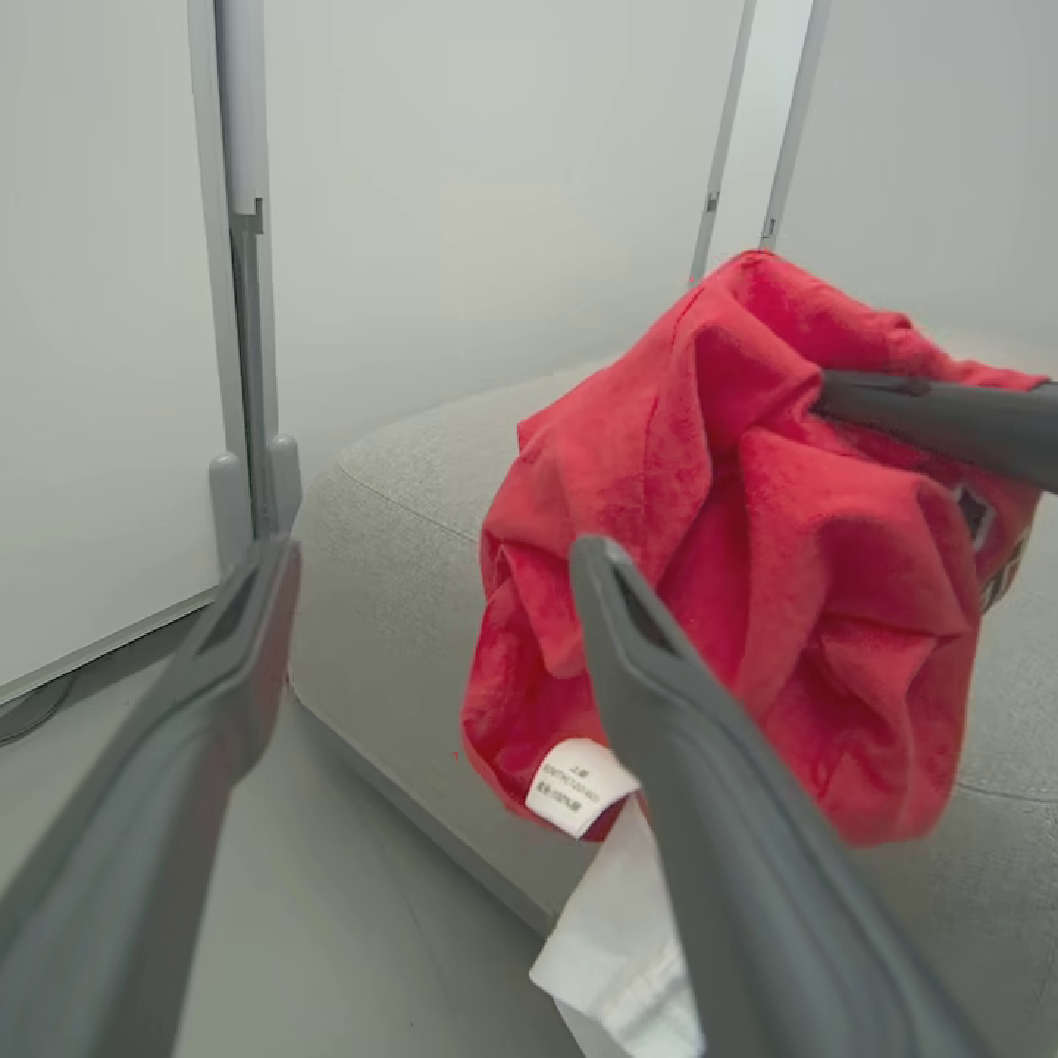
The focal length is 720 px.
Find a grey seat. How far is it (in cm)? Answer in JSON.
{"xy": [1010, 886], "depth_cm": 28.9}
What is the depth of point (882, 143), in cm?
124.6
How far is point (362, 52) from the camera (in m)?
0.742
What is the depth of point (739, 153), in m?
1.401
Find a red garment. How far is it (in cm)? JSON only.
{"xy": [788, 519], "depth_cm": 15.4}
